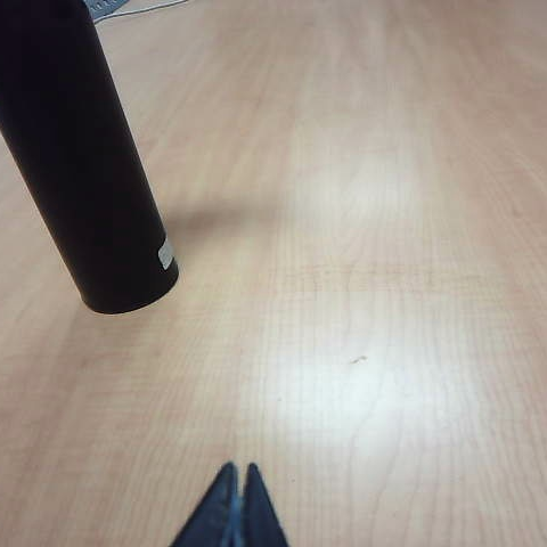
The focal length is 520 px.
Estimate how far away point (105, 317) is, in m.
0.327
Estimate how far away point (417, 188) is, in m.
0.395
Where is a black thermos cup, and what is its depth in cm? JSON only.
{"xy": [34, 56], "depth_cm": 23.9}
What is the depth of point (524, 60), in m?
0.587
